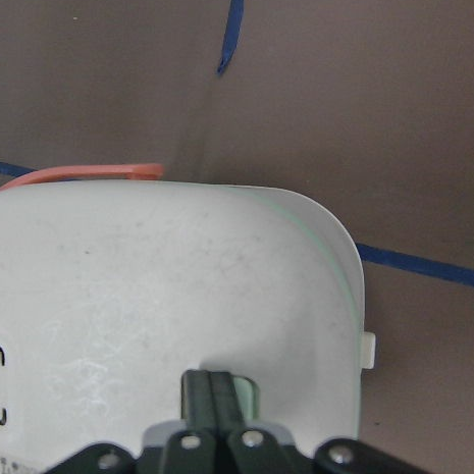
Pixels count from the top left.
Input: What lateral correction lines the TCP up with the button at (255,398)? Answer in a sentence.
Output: The arm's lateral step to align the jaws with the button at (255,398) is 1.5 centimetres right.
